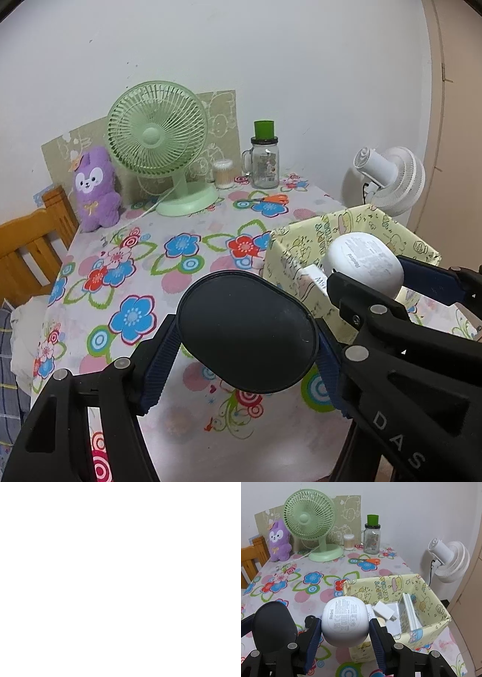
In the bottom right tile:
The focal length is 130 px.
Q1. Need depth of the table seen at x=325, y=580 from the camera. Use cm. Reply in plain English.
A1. It's roughly 43.8 cm from the lens.

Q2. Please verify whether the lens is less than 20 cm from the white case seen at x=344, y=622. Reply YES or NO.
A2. YES

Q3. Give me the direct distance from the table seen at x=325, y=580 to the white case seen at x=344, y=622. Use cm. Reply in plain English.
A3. Looks like 35.2 cm.

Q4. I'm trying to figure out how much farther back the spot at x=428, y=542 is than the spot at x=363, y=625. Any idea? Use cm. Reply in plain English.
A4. 66.4 cm, approximately.

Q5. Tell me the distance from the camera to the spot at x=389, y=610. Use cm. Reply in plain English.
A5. It's roughly 28.0 cm from the lens.

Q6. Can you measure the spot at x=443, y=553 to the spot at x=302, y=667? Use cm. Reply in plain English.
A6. Approximately 79.0 cm.

